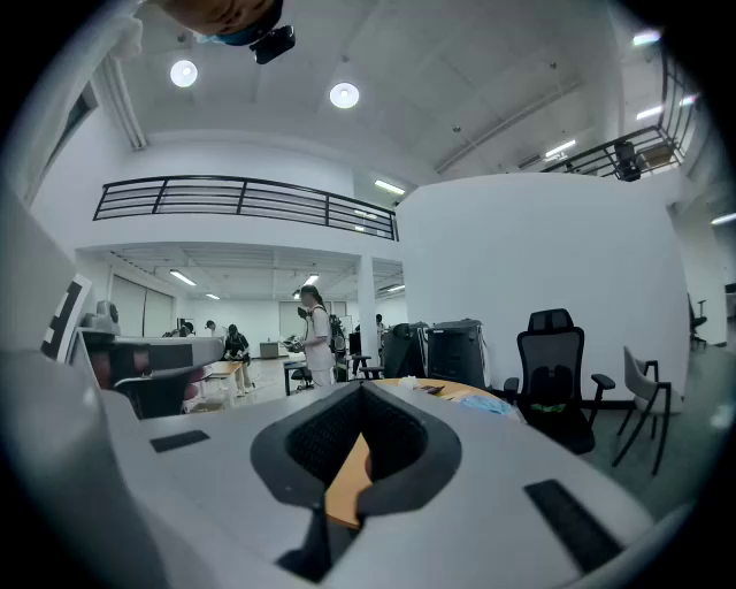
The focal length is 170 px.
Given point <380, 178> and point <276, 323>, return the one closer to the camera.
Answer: Point <380, 178>
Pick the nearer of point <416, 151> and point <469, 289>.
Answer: Point <469, 289>
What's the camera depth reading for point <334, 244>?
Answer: 8.7 feet
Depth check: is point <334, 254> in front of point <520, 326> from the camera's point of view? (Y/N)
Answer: N
